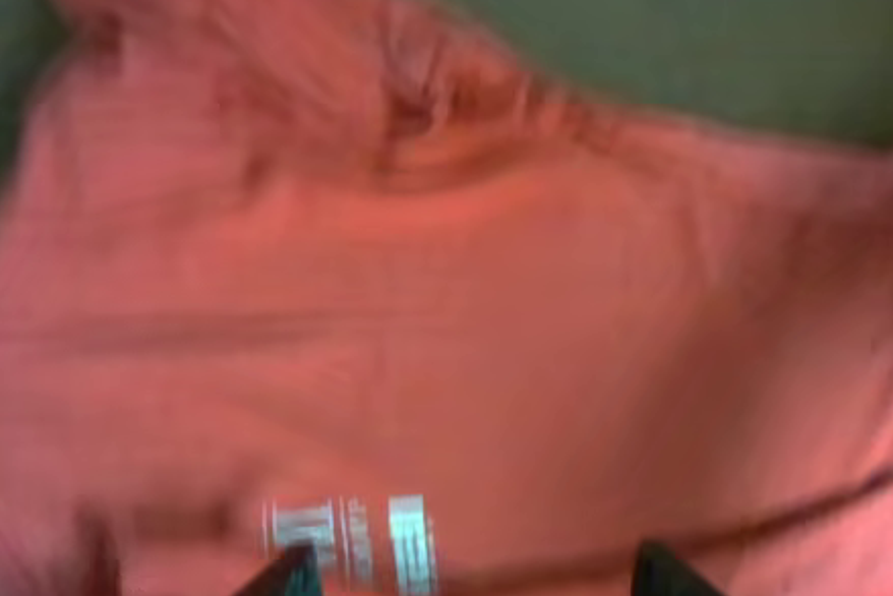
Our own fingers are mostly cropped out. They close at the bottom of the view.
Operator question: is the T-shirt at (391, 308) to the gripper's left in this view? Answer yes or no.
Yes

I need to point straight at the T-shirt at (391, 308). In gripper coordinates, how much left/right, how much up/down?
It's 40 mm left and 44 mm down.

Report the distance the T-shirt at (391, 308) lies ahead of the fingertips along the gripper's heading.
Estimated 199 mm.

